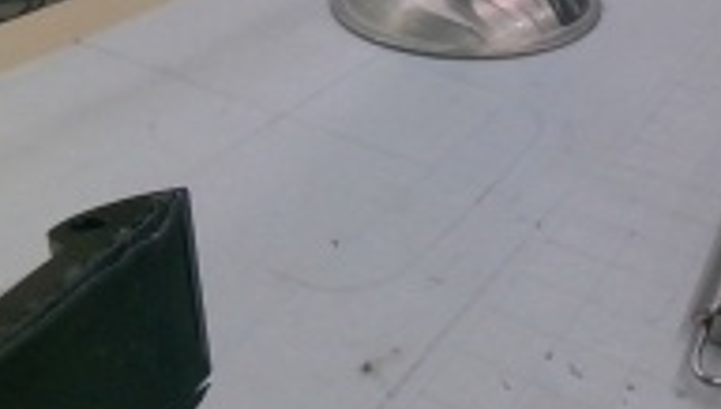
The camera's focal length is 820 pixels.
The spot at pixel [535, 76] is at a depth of 37.7 cm.
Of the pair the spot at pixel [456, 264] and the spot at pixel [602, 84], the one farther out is the spot at pixel [602, 84].
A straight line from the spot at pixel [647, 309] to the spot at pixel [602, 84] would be 15.2 cm long.
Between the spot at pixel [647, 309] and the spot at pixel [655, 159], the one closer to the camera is the spot at pixel [647, 309].
